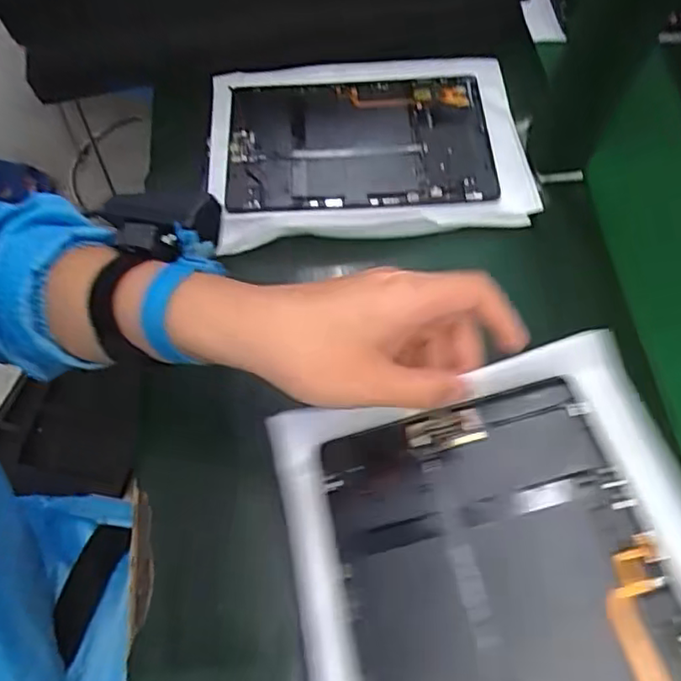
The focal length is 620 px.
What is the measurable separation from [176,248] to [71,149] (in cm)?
130.8

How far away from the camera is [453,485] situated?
0.347 meters

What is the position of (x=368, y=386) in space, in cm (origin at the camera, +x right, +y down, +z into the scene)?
(1.5, 2.4, 32.7)

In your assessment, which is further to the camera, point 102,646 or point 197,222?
point 102,646

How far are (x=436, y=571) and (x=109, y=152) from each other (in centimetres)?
138.1

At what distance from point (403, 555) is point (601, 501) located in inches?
4.17

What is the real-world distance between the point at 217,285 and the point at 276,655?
0.776ft

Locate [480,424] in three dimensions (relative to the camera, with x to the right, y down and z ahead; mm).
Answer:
(81, 49, 361)

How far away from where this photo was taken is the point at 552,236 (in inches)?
20.94

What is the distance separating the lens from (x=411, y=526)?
338mm

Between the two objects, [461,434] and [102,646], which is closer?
[461,434]

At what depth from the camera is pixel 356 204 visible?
1.820 ft

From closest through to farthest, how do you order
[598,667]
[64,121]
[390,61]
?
1. [598,667]
2. [390,61]
3. [64,121]

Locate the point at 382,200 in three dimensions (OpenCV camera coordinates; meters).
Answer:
(0.038, -0.125, 0.557)

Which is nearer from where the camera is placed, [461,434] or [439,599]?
[439,599]

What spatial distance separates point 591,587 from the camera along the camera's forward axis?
0.299m

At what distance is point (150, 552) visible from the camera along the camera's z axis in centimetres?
42.9

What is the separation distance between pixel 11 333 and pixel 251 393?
18.3 cm

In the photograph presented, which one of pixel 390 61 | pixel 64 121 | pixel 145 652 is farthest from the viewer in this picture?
pixel 64 121

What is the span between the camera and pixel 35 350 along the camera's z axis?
0.388 meters

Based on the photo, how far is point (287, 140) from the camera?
0.607m

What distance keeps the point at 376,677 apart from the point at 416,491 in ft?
0.316

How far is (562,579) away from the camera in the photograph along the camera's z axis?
303 millimetres
